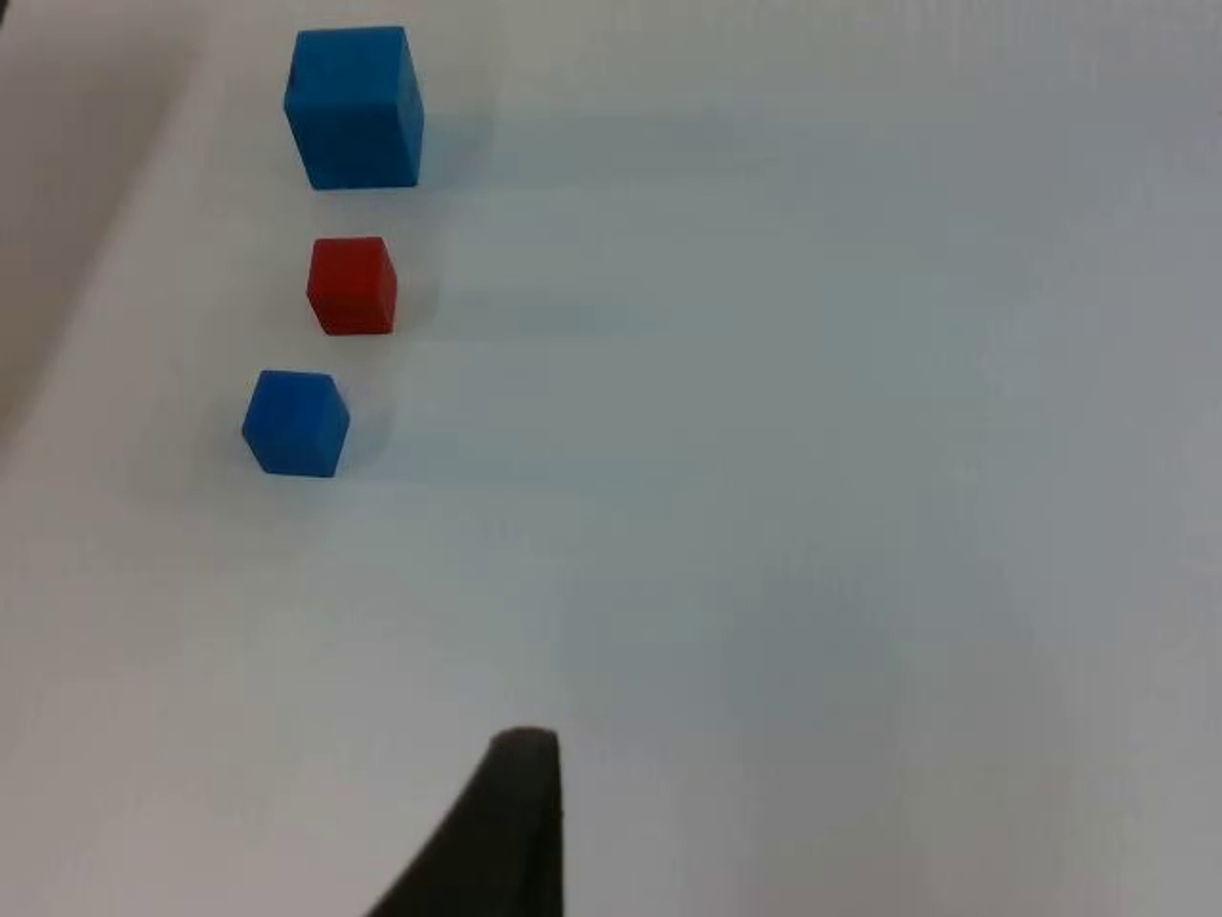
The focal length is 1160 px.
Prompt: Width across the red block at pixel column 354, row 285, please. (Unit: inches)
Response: Just about 1.4 in.

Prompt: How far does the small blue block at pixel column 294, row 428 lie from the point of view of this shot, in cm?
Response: The depth is 44.1 cm.

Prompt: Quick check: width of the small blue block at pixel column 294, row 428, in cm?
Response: 4.2 cm or so.

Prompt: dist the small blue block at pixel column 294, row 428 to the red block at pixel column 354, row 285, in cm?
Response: Roughly 7.3 cm.

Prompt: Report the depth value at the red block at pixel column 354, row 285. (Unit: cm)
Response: It's 47.8 cm away.

